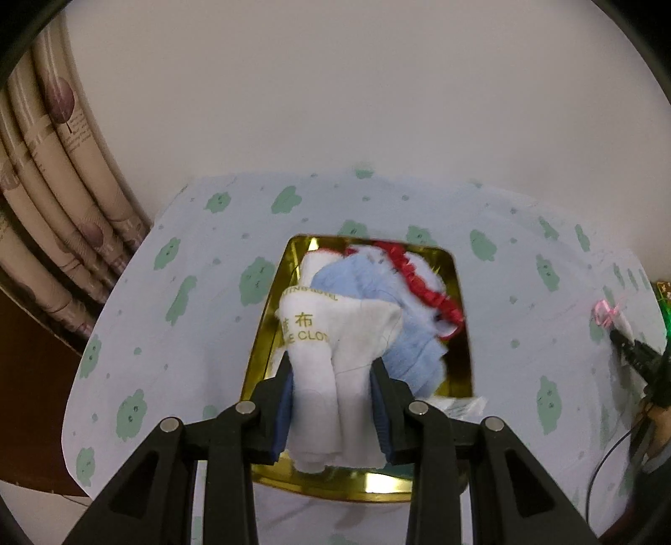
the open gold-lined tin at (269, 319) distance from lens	0.22 metres
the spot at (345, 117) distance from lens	0.34 metres
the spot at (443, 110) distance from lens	0.30 metres
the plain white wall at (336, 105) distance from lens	0.33 metres
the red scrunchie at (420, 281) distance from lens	0.22 metres
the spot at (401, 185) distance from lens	0.40 metres
